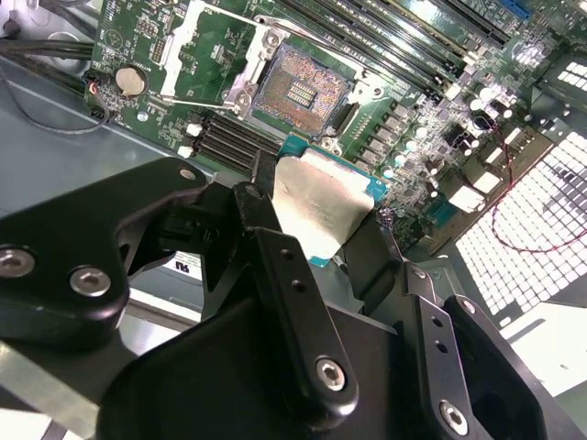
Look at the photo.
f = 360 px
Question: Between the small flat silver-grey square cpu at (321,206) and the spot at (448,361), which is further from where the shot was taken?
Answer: small flat silver-grey square cpu at (321,206)

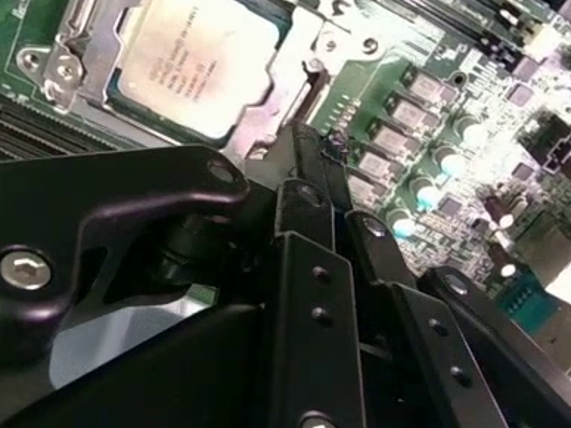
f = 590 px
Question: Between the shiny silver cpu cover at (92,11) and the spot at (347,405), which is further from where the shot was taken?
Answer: shiny silver cpu cover at (92,11)

